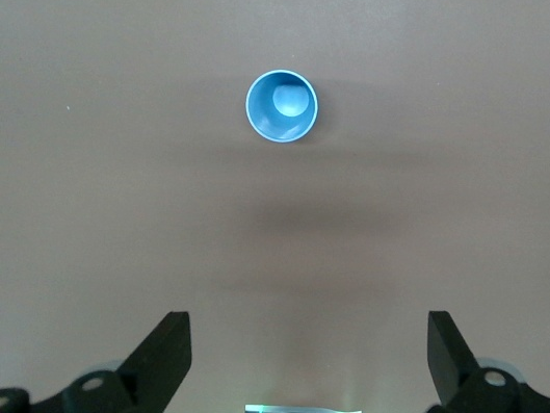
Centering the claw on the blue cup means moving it 2.6 inches left and 4.4 inches up.
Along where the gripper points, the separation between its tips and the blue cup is 15.8 inches.
